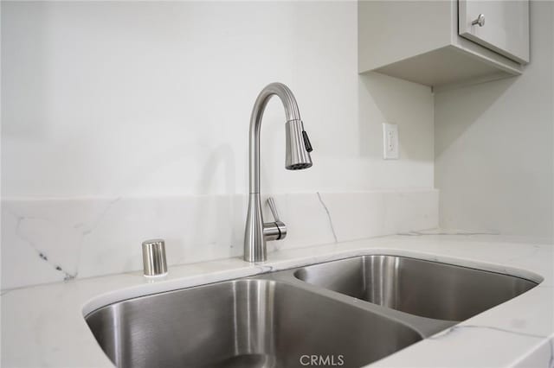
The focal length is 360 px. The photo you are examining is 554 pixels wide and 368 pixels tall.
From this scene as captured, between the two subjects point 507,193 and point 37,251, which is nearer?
point 37,251

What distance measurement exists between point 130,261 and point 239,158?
0.35 m

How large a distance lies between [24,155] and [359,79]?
0.97 m

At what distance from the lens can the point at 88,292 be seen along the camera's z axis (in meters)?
0.61

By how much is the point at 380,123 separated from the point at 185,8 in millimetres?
743

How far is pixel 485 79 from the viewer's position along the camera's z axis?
1.28 meters

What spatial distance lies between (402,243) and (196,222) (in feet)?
1.98

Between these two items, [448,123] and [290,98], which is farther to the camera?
[448,123]

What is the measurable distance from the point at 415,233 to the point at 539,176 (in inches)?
16.9

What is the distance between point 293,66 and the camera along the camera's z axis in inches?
40.7

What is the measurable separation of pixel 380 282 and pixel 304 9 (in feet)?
2.63

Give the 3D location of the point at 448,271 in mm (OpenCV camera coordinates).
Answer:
(396, 202, 834)

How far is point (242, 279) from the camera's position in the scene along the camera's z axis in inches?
29.0

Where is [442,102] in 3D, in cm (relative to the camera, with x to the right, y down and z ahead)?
(66, -33, 144)

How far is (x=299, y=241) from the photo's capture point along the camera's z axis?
1003 mm

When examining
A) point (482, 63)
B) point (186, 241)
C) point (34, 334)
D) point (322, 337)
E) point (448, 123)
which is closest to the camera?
point (34, 334)

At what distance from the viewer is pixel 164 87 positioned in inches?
31.8

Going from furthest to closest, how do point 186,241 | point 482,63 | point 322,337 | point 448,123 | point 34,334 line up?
1. point 448,123
2. point 482,63
3. point 186,241
4. point 322,337
5. point 34,334

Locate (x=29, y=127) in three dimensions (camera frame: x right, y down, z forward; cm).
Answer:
(-45, -10, 66)

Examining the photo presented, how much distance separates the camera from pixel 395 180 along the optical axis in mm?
1309

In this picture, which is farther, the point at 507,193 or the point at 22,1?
the point at 507,193

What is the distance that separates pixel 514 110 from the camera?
123 cm

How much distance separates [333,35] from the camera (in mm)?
1135
